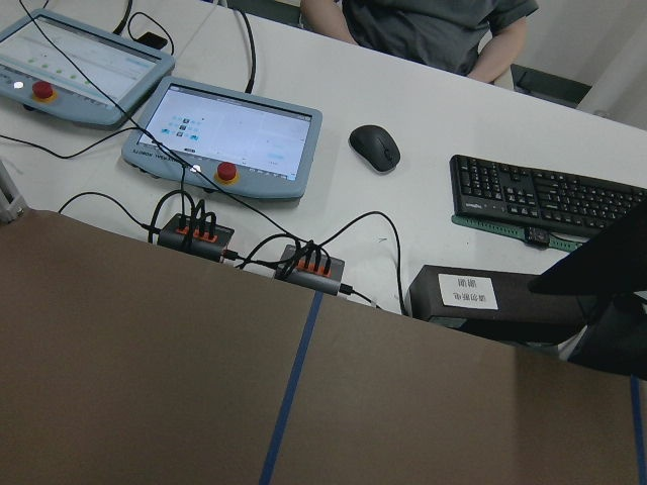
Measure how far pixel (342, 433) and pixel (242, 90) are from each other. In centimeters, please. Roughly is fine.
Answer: roughly 66 cm
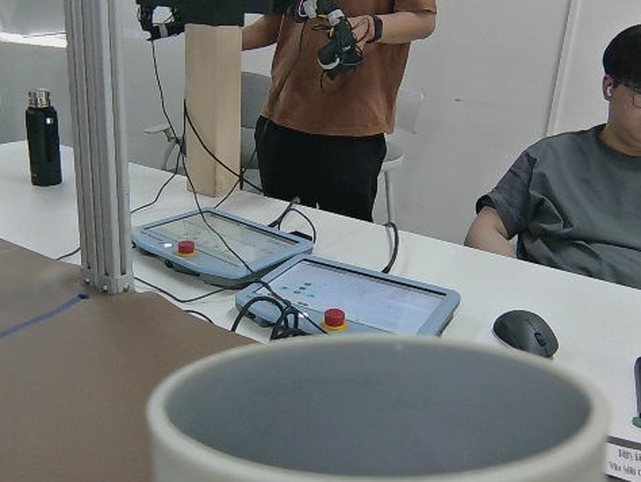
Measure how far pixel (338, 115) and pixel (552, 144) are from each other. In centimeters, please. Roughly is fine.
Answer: roughly 56 cm
